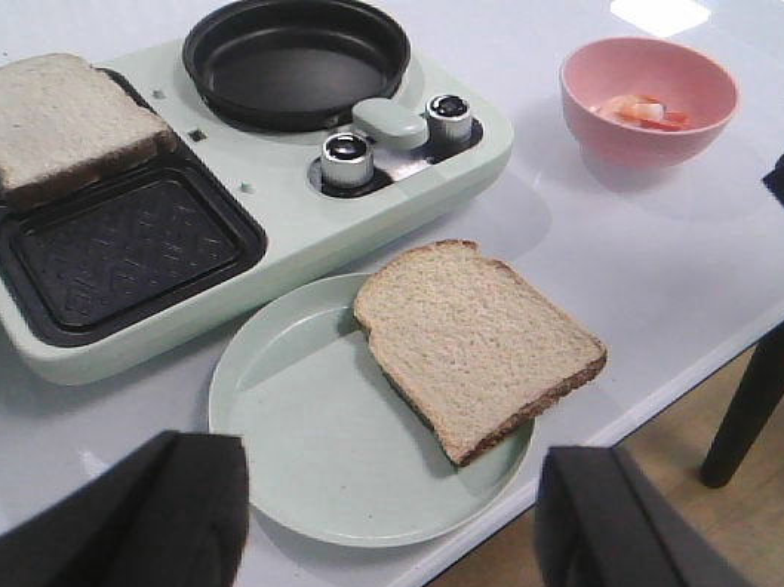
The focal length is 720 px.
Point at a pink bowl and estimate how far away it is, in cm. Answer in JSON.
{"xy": [611, 67], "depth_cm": 60.3}
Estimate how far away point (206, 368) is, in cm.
44.5
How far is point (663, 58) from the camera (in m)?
0.599
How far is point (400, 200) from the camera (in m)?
0.464
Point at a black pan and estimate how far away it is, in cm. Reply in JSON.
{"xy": [274, 65], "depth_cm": 56.6}
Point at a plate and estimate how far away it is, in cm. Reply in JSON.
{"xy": [347, 467], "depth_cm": 39.9}
